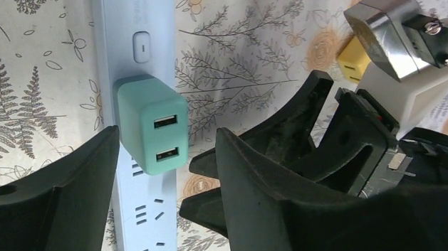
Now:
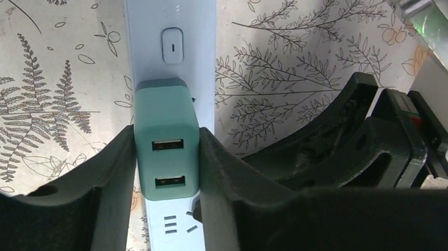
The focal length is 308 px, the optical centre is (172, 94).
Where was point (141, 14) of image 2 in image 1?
[114, 20]
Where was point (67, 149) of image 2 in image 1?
[32, 156]
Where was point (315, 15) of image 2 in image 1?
[240, 24]
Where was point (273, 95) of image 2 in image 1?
[213, 91]
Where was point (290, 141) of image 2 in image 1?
moved
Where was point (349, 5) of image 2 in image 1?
[262, 16]
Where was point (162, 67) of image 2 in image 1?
[134, 66]
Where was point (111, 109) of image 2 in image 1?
[77, 112]
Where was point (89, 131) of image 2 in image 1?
[55, 136]
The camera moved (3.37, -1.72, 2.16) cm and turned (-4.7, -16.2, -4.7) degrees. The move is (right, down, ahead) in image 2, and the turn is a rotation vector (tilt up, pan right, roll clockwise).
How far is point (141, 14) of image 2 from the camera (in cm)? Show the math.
In image 1: (114, 20)
Lens distortion: small
Corrected for the turn = (114, 20) rotated by (4.7, 16.2, 4.7) degrees = (209, -8)
Parallax in x = 209 - 141 = 68 px
Pixels from centre = 209 - 172 = 37 px
Depth = (focal length * move right - pixels from centre * move ahead) / parallax = (308 * 3.37 - 37 * 2.16) / 68 = (1037.96 - 79.92) / 68 = 958.04 / 68 = 14.1 cm
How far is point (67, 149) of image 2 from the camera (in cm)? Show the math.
In image 1: (32, 156)
Lens distortion: small
Corrected for the turn = (32, 156) rotated by (4.7, 16.2, 4.7) degrees = (125, 119)
Parallax in x = 125 - 67 = 58 px
Pixels from centre = 125 - 172 = -47 px
Depth = (focal length * move right - pixels from centre * move ahead) / parallax = (308 * 3.37 - (-47) * 2.16) / 58 = (1037.96 - (-101.52)) / 58 = 1139.48 / 58 = 19.6 cm
